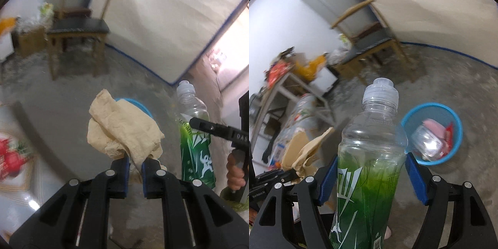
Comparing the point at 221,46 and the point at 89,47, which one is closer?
the point at 89,47

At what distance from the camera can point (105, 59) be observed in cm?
103.5

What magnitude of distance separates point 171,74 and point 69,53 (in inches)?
42.15

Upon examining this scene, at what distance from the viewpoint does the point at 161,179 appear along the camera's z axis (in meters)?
0.071

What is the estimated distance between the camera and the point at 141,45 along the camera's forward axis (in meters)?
0.994

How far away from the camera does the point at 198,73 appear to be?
68.29 inches

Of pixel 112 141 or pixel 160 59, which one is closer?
pixel 112 141

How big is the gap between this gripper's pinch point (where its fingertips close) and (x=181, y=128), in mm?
107

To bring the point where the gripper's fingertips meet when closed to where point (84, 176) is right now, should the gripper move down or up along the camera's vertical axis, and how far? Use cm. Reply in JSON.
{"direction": "down", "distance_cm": 24.1}

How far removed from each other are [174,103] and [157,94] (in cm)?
19.6

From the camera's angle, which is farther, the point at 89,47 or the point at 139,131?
the point at 89,47

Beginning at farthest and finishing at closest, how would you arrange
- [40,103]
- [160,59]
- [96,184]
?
[160,59]
[40,103]
[96,184]

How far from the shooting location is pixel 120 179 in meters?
0.077

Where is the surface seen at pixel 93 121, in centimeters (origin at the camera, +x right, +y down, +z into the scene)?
(-3.5, -0.3, 12.7)

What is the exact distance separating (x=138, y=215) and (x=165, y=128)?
25.31 inches

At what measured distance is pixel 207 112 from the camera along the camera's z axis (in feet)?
0.572

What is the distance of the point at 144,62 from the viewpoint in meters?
1.110

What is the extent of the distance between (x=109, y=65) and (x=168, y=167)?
981 millimetres

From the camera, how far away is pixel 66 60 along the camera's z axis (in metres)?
0.878

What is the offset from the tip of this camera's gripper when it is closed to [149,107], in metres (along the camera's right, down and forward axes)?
(0.178, -0.168, 0.770)

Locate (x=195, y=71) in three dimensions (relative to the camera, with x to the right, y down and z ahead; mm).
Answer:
(1307, -1006, 1738)

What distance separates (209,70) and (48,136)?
3.653 m

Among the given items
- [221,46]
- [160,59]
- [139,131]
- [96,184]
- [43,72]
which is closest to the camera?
[96,184]

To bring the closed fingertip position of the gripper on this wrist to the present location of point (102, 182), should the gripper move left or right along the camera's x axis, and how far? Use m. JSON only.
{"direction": "left", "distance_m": 0.028}

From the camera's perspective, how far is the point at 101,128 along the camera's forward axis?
124 millimetres

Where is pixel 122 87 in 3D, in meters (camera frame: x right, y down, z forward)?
(-0.018, -0.299, 0.916)

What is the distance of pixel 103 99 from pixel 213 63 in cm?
461.6
